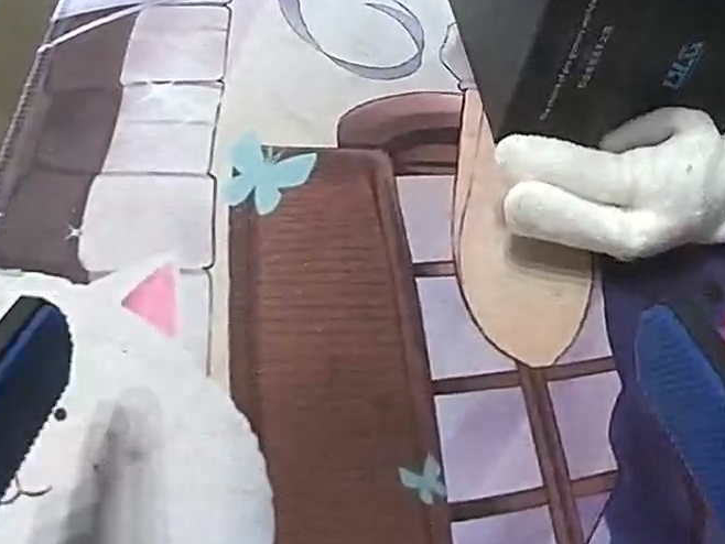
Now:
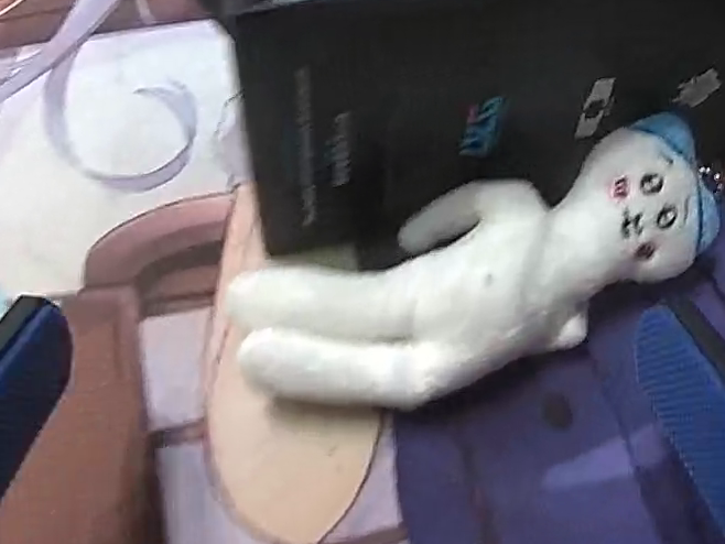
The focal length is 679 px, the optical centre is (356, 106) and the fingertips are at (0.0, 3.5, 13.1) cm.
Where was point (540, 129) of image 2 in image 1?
[712, 80]
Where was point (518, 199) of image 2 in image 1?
[702, 122]
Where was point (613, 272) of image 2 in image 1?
out of view
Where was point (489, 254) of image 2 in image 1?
[688, 152]
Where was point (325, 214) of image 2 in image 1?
[555, 113]
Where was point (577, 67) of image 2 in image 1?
out of view
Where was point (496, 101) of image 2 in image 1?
[699, 46]
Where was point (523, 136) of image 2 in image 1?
[701, 82]
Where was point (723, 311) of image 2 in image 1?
out of view
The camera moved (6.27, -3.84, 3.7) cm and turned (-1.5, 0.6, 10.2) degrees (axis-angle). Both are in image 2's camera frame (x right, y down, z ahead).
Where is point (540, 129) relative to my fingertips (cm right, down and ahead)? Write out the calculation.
Same point in image 1: (712, 80)
Lens distortion: too large to triangulate
Depth by eye: about 15.3 cm
Right of the camera: about 4.3 cm
Down from the camera: about 0.5 cm
Offset = (right, down, depth) - fingertips = (4.3, 0.5, 15.3) - (0.0, 3.5, 13.1) = (4.3, -3.0, 2.2) cm
Between the fingers? no
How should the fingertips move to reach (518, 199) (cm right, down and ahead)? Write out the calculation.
Same point in image 1: (702, 122)
Lens distortion: too large to triangulate
Depth by eye: about 14.3 cm
Right of the camera = (x - centre x) * depth / focal length = (518 - 356) * 14.3 / 679 = 3.4 cm
Down from the camera = (y - centre y) * depth / focal length = (199 - 106) * 14.3 / 679 = 2.0 cm
Offset = (right, down, depth) - fingertips = (3.4, 2.0, 14.3) - (0.0, 3.5, 13.1) = (3.4, -1.5, 1.2) cm
Between the fingers? no
